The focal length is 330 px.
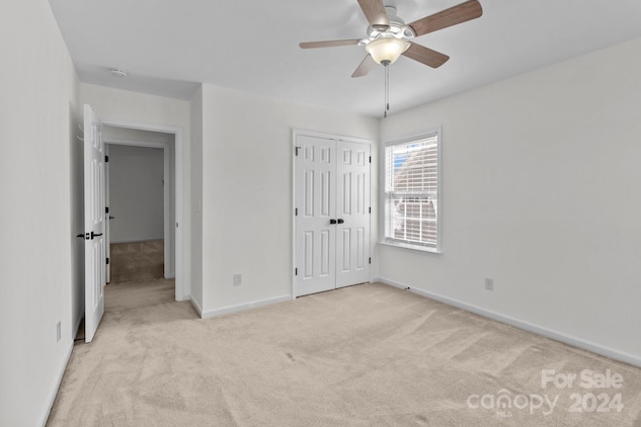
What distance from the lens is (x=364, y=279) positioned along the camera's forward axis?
4.79 meters

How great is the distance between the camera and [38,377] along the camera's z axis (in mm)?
1764

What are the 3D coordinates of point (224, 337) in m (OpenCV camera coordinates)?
(-0.87, 1.13, 2.98)

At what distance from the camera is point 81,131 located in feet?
10.6

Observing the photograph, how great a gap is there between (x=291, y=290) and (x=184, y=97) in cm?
264

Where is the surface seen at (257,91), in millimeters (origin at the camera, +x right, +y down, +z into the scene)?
(-704, -1368, 3683)

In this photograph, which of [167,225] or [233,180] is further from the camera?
[167,225]

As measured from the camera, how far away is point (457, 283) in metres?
3.79

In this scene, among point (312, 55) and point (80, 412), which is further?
point (312, 55)

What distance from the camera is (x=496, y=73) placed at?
123 inches

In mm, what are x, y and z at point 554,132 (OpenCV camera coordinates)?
(2101, -732, 2941)

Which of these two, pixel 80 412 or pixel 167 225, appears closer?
pixel 80 412

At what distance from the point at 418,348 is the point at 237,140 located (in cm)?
278

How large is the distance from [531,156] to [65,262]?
407 centimetres

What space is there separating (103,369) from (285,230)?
221 centimetres

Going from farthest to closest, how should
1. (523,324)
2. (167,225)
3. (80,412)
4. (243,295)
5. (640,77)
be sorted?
(167,225) → (243,295) → (523,324) → (640,77) → (80,412)

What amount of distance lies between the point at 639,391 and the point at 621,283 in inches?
31.3

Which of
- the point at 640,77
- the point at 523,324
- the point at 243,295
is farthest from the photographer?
the point at 243,295

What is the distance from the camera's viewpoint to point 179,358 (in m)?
2.58

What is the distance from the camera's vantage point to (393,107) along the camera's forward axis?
169 inches

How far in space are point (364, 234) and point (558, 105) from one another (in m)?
2.69

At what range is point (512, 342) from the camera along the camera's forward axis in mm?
2875

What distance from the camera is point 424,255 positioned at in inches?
164
